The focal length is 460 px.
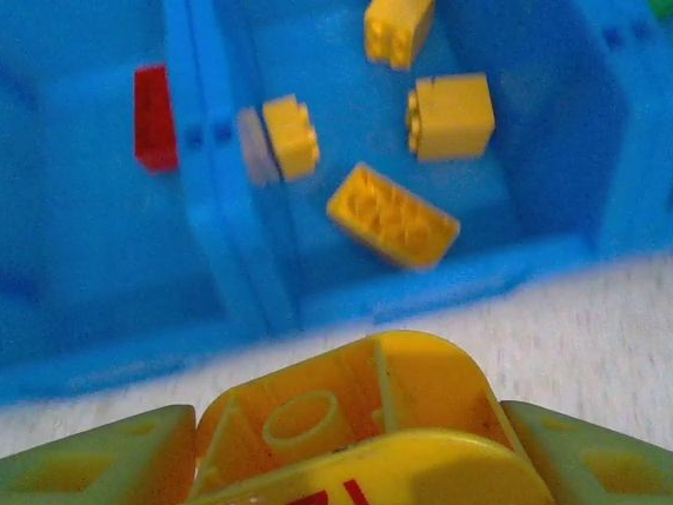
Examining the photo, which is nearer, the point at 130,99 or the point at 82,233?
the point at 82,233

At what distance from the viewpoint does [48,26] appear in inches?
11.26

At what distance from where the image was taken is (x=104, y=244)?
0.273 m

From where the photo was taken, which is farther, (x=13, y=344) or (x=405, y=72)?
(x=405, y=72)

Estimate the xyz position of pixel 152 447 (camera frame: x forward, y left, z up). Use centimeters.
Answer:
(7.1, 2.9, -3.1)

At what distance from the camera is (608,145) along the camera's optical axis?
0.163 metres

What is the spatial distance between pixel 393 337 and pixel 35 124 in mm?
319

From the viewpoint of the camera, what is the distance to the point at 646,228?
18.6cm

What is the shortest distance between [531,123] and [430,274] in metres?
0.090

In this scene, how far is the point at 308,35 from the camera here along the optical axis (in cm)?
30.8

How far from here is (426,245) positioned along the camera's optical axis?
0.234 meters

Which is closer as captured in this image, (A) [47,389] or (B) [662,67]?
(B) [662,67]

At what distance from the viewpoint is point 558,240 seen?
195 millimetres

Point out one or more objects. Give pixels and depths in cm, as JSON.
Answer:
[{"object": "tray", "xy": [430, 284], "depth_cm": 19.6}, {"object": "yellow lego", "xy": [322, 399], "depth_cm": 8.2}]

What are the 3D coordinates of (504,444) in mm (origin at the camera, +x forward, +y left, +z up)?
(72, -27, -30)

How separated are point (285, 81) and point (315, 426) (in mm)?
264

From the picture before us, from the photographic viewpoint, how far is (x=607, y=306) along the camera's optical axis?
0.791 feet

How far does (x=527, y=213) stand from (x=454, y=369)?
0.175 metres
